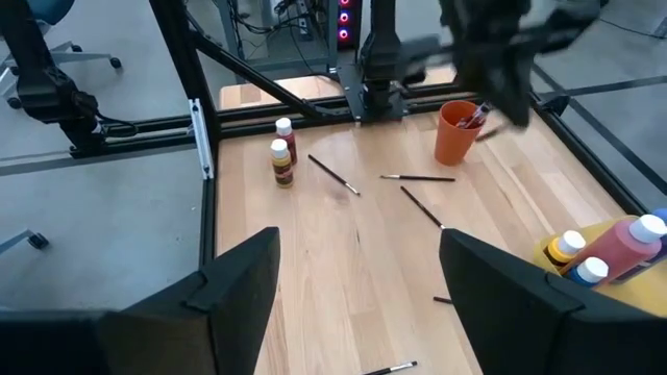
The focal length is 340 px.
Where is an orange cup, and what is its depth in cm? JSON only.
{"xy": [454, 140], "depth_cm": 61.2}
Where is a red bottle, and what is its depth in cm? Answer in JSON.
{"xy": [283, 124], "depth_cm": 60.4}
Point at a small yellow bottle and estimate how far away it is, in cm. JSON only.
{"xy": [283, 172], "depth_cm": 60.6}
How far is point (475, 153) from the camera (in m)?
0.692
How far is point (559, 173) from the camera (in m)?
0.656
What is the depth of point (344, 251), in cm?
55.4
